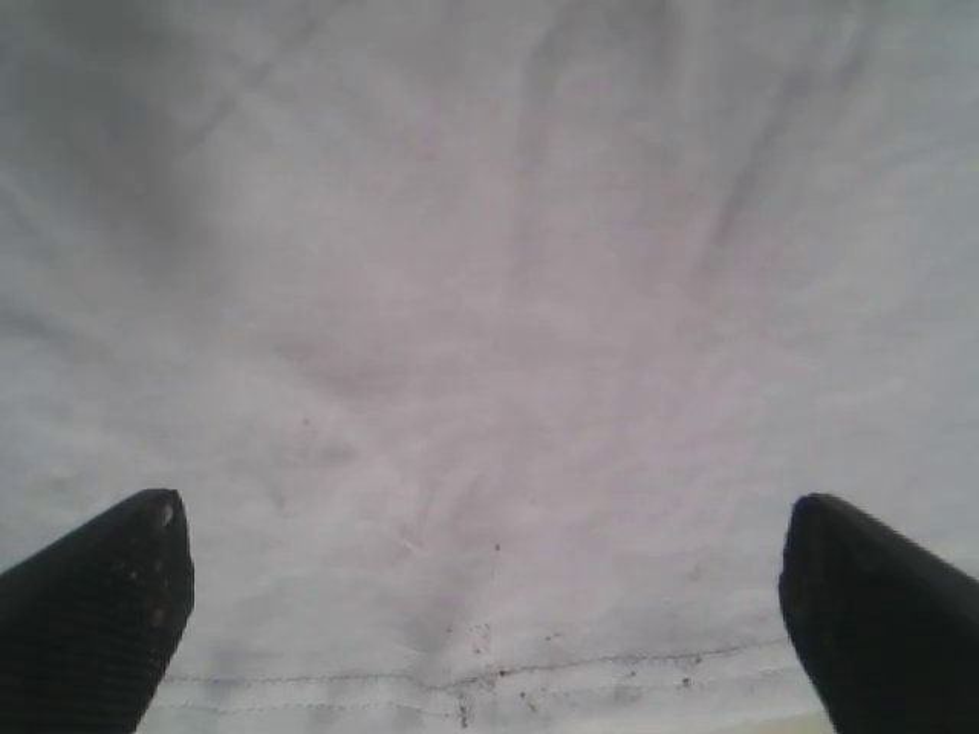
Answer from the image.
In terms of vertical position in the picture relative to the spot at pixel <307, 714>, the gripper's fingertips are further up.
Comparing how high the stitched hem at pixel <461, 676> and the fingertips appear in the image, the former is lower.
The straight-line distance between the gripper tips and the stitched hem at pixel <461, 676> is 6.8 centimeters.
